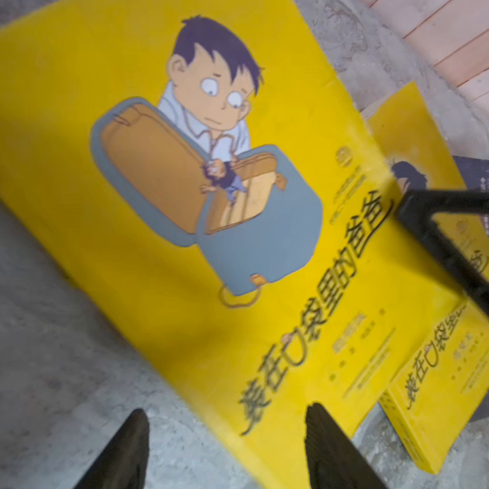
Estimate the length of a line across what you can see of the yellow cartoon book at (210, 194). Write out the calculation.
Actual size ≈ 14.4 cm
Edges: (94, 300), (338, 79)
Size in pixels = √((338 - 94)² + (300 - 79)²) = 329 px
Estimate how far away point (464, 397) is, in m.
0.209
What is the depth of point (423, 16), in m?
0.292
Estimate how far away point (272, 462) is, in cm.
12.7
